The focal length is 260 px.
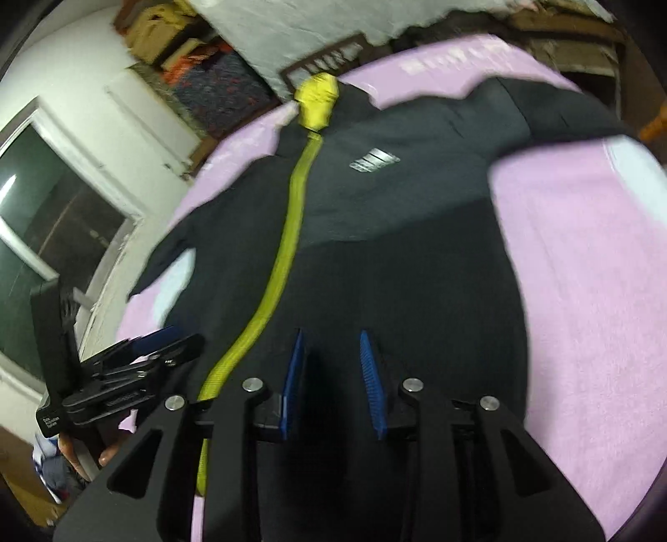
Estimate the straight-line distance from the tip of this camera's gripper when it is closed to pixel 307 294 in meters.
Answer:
0.049

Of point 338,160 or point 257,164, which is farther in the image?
point 257,164

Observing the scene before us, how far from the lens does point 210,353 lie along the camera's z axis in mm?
187

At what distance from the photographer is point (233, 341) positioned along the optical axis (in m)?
0.181

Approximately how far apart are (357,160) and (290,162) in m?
0.116

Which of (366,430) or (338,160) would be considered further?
(338,160)

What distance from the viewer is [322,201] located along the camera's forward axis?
0.725 ft

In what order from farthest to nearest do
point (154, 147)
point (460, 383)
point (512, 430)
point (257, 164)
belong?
point (154, 147) → point (257, 164) → point (460, 383) → point (512, 430)

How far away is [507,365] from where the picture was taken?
0.287 ft

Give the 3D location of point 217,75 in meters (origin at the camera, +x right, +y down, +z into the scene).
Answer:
(-0.632, -1.113, 1.020)

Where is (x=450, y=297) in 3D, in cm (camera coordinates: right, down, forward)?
(6.0, 1.2, 11.9)

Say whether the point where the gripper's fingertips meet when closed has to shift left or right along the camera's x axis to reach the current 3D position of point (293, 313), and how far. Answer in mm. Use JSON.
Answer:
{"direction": "left", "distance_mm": 25}

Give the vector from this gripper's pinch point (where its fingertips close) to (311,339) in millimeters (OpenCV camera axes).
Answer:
(-12, 2, 18)

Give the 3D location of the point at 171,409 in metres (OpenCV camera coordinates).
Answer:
(-0.048, 0.041, 0.059)

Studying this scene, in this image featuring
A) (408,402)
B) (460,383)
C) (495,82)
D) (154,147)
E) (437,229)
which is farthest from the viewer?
(154,147)

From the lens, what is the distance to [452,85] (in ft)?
0.814

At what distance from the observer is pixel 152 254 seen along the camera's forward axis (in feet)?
1.629

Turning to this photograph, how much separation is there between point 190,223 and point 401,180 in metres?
0.380

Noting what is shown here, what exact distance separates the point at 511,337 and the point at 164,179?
1619 millimetres

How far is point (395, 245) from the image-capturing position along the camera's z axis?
0.154 metres

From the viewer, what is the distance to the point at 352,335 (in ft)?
0.447

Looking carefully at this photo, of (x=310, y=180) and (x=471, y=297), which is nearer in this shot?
(x=471, y=297)

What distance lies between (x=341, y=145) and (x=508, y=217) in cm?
19.5

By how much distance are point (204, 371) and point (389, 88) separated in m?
0.453

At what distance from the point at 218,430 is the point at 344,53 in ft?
3.497

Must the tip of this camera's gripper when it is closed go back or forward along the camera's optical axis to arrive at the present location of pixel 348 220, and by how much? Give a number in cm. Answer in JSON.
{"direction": "forward", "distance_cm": 5.9}

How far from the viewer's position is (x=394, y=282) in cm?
14.1
